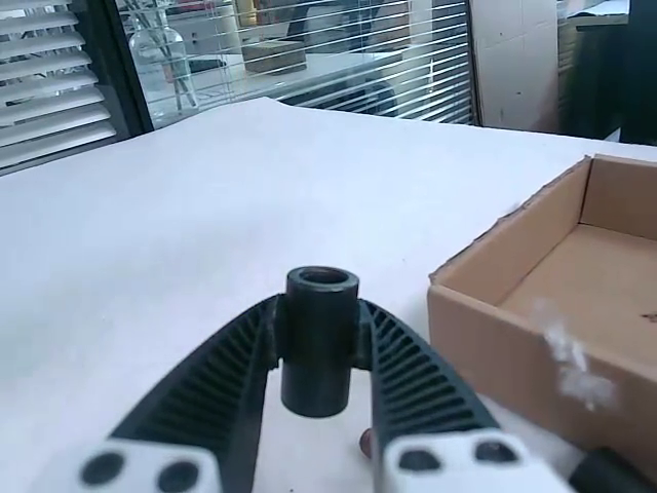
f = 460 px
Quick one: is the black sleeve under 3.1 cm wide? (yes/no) Yes.
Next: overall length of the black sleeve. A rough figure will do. 4 cm.
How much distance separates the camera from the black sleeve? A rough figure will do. 11 cm.
